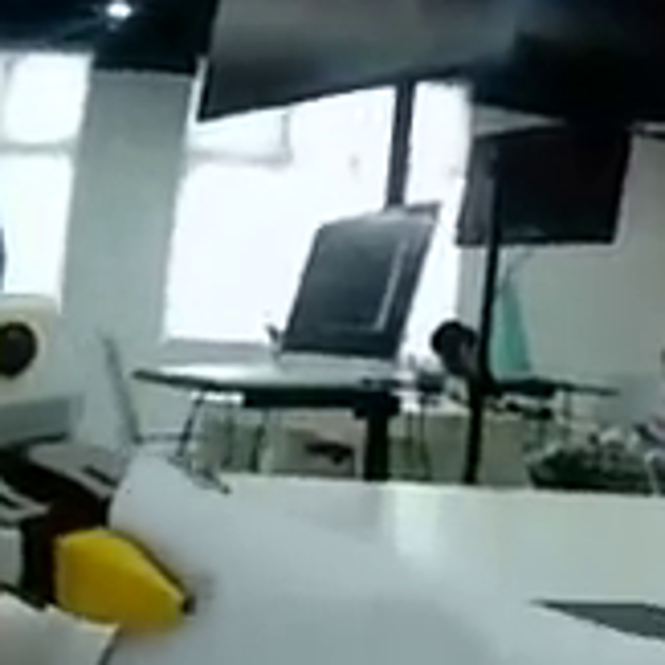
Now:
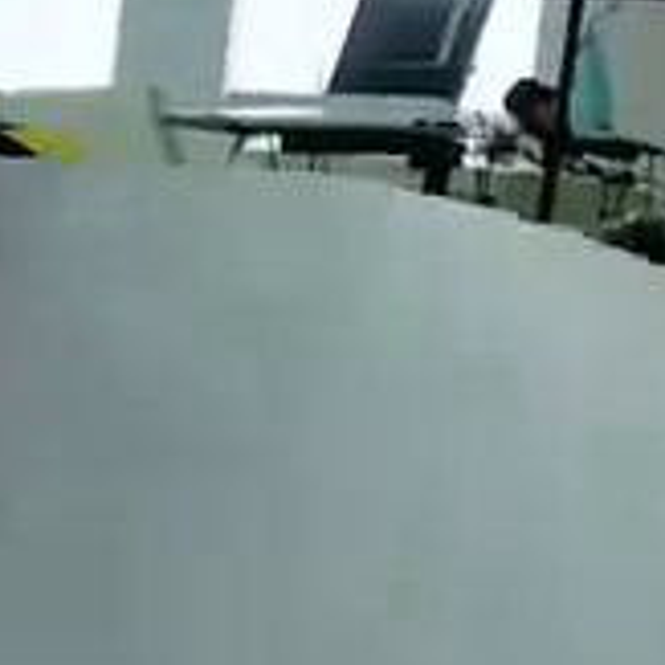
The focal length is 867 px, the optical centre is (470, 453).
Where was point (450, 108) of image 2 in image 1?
[390, 366]
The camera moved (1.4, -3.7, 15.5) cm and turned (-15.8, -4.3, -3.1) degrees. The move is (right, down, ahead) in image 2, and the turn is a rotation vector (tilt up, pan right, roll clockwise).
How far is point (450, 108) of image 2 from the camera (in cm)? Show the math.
Match in image 1: (390, 366)
Lens distortion: too large to triangulate
Depth ≈ 87.6 cm
